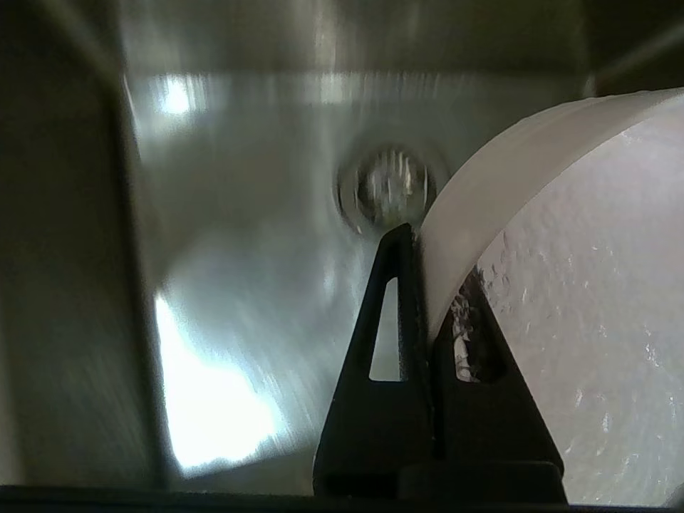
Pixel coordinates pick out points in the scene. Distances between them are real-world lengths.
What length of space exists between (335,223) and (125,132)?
0.647ft

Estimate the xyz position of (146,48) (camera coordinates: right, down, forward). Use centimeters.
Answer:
(-15.6, -16.6, 38.0)

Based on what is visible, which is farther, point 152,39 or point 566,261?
point 152,39

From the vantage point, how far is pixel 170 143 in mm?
416

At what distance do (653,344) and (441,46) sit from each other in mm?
351

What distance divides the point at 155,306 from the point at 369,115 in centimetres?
26.4

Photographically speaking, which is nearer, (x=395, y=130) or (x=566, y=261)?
(x=566, y=261)

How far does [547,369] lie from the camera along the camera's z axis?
0.149 m

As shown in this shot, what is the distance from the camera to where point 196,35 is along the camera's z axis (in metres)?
0.374

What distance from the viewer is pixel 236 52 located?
39.5 cm

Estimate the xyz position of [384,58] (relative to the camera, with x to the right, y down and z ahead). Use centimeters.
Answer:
(4.0, -18.3, 42.8)

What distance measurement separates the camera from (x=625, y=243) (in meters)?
0.143

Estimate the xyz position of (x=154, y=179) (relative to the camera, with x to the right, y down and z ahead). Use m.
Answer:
(-0.163, -0.067, 0.414)

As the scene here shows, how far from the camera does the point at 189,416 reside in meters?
0.413

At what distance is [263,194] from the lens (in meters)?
0.433

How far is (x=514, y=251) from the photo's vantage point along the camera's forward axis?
0.147m

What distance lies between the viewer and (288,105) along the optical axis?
1.427 ft

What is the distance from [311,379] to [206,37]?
30.7 cm

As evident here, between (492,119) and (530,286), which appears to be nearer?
(530,286)

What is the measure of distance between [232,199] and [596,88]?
392 mm

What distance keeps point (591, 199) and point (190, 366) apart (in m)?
0.367
